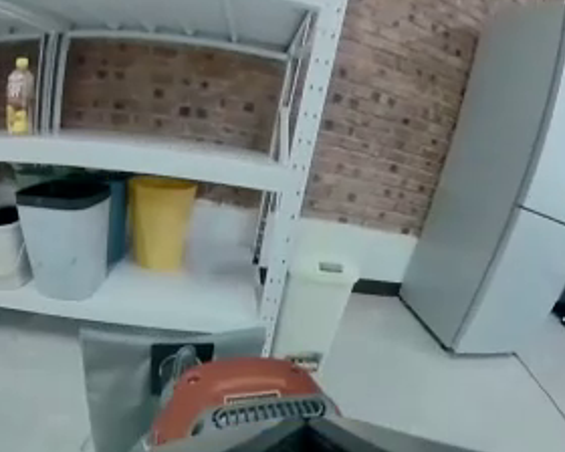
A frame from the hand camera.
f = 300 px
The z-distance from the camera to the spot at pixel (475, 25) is 1243 mm.
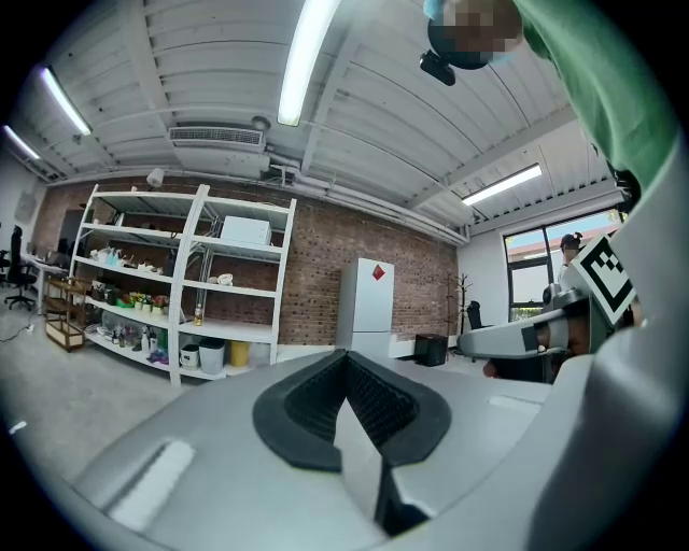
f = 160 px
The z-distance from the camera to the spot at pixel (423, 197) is 2398 mm.
